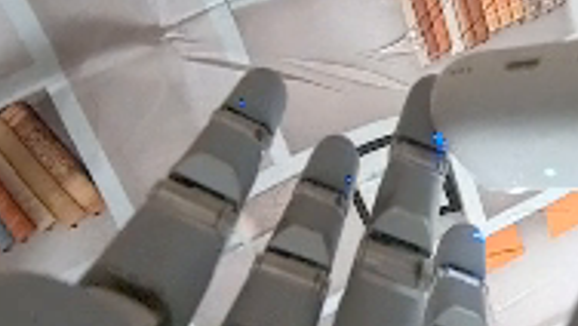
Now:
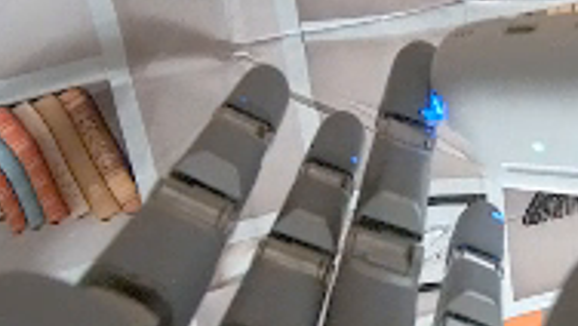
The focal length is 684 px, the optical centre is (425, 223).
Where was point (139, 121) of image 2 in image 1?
[85, 122]
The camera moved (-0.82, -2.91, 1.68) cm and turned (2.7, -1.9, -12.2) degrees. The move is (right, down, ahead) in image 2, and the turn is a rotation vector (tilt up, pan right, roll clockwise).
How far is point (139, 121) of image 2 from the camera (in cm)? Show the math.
Match in image 1: (85, 122)
Lens distortion: small, but non-square pixels can throw off triangulation
Estimated depth ≈ 58.4 cm
